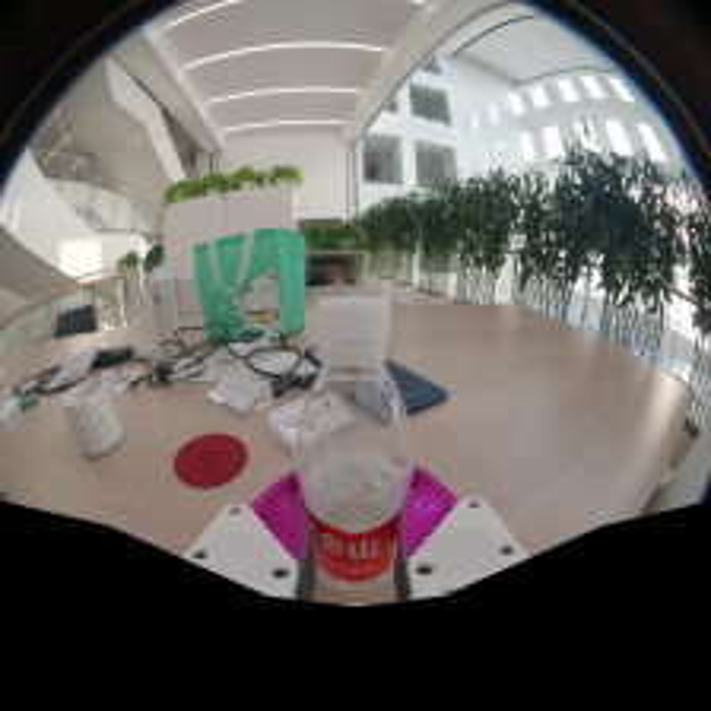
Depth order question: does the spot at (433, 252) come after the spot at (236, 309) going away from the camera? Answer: yes
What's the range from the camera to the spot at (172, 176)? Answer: 13.3 feet
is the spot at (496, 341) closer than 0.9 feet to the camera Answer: no
